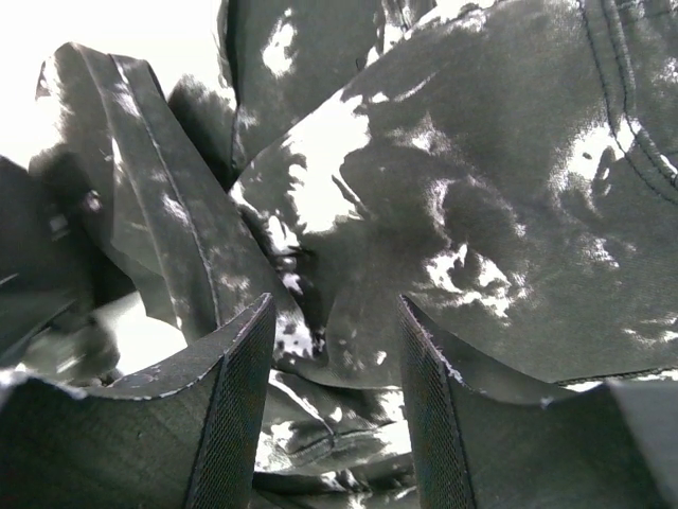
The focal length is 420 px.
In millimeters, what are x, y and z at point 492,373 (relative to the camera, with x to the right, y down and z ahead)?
(30, 24, 81)

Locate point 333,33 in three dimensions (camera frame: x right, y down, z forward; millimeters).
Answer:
(-4, -114, 213)

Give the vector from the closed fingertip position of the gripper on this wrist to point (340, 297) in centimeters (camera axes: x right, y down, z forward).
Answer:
(0.3, 0.5, 7.0)

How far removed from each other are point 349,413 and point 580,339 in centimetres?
11.5

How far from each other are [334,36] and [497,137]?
10.8 cm

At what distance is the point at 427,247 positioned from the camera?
17.2 centimetres

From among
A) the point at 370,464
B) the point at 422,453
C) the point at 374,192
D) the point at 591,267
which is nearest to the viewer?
the point at 422,453

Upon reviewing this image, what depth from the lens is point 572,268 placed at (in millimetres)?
149

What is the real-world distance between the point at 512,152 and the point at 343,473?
218 millimetres

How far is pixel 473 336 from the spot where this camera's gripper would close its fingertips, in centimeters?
6.1

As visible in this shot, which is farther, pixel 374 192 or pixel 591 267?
pixel 374 192

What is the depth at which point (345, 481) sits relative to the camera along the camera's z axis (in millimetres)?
264

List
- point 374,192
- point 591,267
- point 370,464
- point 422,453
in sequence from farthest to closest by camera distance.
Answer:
point 370,464, point 374,192, point 591,267, point 422,453

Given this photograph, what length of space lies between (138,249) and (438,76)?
19.1 centimetres

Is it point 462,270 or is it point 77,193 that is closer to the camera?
point 462,270

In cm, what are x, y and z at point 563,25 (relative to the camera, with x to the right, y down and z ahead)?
(8.4, -8.7, 15.6)

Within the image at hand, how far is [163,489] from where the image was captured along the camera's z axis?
2.48 inches

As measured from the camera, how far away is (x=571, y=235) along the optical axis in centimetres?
14.9

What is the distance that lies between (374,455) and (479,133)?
17.1 centimetres

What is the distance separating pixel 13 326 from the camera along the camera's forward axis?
21.7 centimetres

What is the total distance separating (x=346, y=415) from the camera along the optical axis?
0.212 m

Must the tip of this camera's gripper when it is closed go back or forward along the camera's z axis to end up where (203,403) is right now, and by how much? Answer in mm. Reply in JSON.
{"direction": "back", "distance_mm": 77}

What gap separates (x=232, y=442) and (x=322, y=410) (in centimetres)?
12.5

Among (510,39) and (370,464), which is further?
(370,464)

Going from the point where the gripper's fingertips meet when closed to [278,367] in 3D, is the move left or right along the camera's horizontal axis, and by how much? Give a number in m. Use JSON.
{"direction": "left", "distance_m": 0.029}

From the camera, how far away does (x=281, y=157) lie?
204mm

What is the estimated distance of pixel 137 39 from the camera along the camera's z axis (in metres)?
0.269
